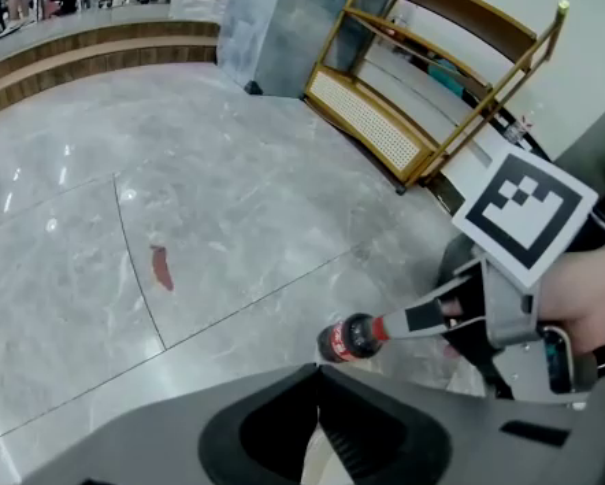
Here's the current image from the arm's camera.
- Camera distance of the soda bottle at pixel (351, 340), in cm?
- 23 centimeters
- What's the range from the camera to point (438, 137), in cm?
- 78 centimeters
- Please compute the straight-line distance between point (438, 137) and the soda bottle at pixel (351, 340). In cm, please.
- 98 centimeters
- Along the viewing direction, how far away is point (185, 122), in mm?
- 550 millimeters
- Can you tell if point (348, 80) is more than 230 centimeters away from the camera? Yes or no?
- No
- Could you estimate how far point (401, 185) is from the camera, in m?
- 0.72 meters
